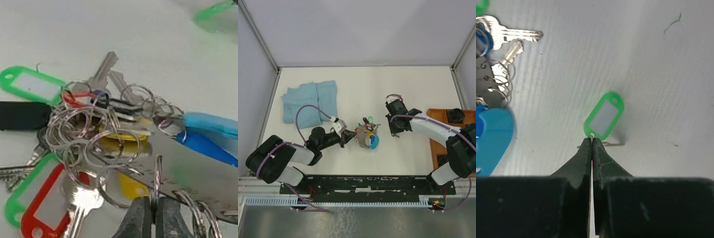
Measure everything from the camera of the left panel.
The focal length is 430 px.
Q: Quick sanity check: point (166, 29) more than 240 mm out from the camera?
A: yes
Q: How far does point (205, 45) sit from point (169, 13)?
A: 41 mm
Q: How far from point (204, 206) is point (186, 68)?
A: 149 mm
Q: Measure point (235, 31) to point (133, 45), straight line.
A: 79 mm
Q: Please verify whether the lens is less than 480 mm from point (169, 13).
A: yes
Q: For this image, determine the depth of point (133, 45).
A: 309 mm
